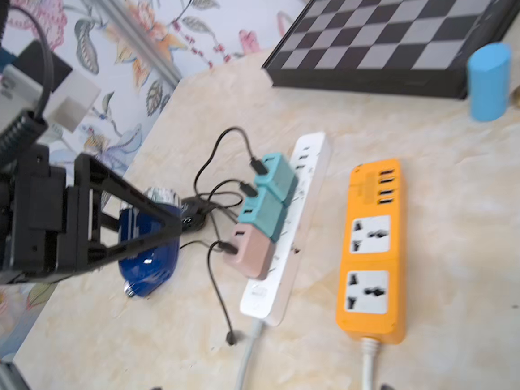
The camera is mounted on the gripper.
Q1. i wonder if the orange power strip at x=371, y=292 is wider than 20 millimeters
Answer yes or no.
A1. Yes

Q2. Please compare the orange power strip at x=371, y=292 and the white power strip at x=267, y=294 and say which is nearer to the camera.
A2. It looks like the orange power strip is nearer.

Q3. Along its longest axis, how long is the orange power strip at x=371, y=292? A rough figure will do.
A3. Probably 161 millimeters.

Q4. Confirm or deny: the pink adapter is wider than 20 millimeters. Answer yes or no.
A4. Yes

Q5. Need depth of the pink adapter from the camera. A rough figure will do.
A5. Close to 293 millimeters.

